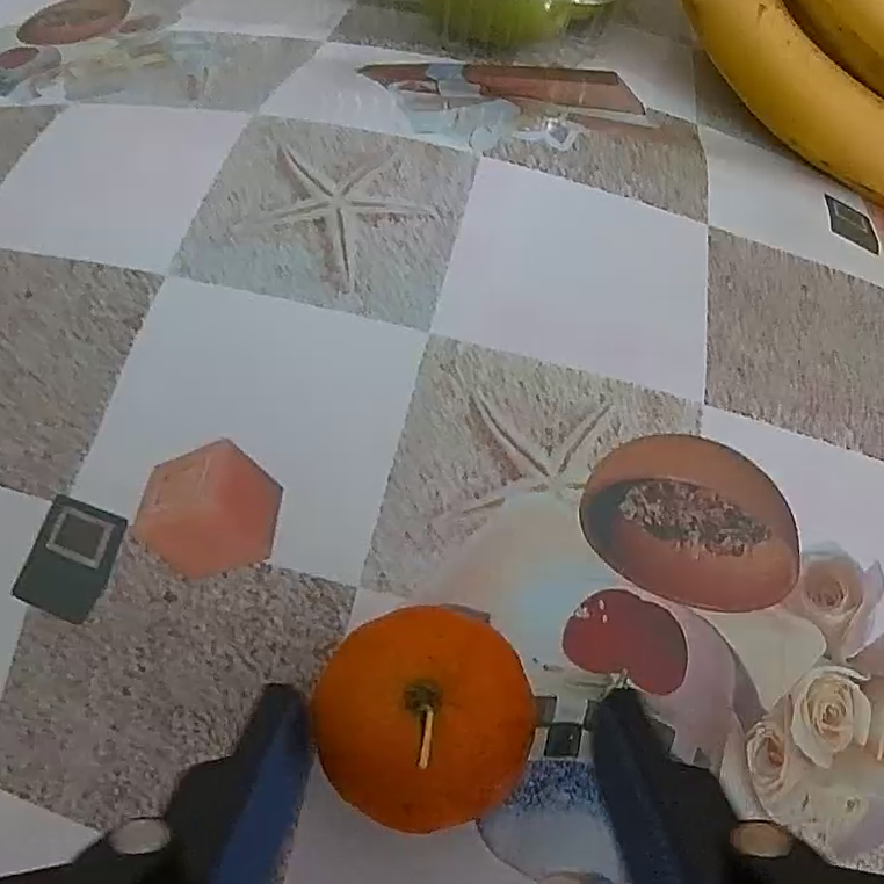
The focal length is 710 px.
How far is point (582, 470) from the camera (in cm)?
15.3
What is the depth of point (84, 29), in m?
0.208
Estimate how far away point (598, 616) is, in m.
0.142
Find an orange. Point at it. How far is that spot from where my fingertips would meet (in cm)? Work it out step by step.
Where the fingertips would meet: pixel (441, 698), depth ≈ 13.1 cm
Orange: pixel (420, 703), depth ≈ 10.4 cm
Ahead = object depth - fingertip depth = 10.4 - 13.1 = -2.7 cm
Right of the fingertips ≈ -0.3 cm
Down from the fingertips ≈ -0.6 cm
Total distance = sqrt(ahead^2 + right^2 + down^2) = sqrt((-2.7)^2 + (-0.3)^2 + (-0.6)^2) = 2.8 cm
